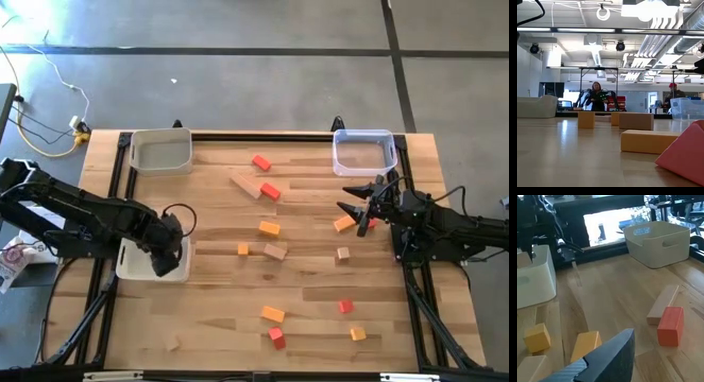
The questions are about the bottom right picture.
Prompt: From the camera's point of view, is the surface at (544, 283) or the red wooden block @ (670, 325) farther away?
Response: The surface at (544, 283) is more distant.

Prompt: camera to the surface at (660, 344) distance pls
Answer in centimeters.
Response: I'd estimate 32.7 cm.

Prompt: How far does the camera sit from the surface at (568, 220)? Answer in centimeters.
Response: Around 108.9 cm.

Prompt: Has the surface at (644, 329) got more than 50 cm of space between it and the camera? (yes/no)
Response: No.

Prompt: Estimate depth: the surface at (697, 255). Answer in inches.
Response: 23.7 in, roughly.

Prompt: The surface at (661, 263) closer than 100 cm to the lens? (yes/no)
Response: Yes.

